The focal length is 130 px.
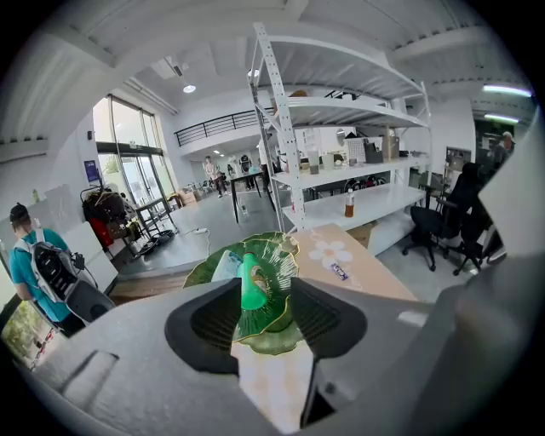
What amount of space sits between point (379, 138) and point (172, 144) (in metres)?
7.00

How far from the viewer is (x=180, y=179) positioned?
4907 mm

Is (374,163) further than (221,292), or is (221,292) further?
(374,163)

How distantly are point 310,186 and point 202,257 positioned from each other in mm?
1496

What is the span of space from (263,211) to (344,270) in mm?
2108

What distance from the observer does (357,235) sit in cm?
104.5

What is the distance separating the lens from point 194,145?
17.565 ft

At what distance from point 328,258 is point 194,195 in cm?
564.9

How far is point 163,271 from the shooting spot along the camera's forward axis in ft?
4.41

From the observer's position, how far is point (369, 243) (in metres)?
1.19

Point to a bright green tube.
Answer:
(251, 283)

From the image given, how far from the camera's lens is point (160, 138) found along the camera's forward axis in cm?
387.8

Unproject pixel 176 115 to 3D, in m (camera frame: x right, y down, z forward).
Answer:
(-4.583, -4.957, 4.511)

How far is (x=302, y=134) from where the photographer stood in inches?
201.91

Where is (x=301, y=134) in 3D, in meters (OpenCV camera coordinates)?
(1.450, -3.727, 5.186)

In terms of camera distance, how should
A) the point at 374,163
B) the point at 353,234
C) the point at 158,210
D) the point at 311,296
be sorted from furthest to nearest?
the point at 158,210 → the point at 353,234 → the point at 374,163 → the point at 311,296

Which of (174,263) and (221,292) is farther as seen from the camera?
(174,263)

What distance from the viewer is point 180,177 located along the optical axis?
4911 millimetres
